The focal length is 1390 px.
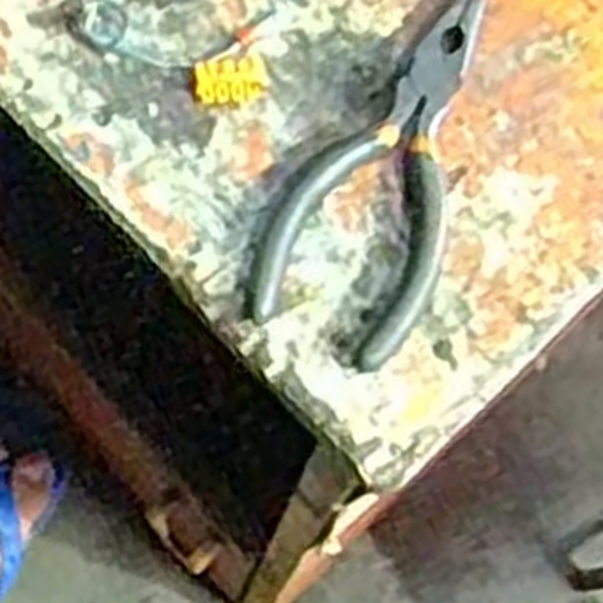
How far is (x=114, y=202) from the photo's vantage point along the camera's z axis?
440 millimetres

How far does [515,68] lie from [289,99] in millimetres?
76

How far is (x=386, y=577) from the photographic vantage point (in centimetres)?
90.8

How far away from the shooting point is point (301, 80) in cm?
46.1

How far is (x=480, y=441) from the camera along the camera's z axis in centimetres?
94.6

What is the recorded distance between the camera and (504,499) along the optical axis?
3.066ft

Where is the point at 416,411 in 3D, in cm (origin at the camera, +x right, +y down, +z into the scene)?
(3.4, 3.3, 42.4)

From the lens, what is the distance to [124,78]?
0.455 meters

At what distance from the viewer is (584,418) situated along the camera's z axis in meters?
0.964

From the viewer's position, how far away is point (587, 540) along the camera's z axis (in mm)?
926

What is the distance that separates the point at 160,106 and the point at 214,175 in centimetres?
3.0

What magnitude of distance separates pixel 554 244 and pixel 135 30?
0.154 metres

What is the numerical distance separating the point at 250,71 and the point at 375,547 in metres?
0.521

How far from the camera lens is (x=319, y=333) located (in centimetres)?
43.2

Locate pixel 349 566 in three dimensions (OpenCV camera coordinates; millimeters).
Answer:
(30, 169, 907)

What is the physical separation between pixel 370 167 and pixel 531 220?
0.054 metres

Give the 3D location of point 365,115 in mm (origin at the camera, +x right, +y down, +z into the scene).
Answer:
(21, -61, 458)

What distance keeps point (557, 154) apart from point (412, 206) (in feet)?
0.176
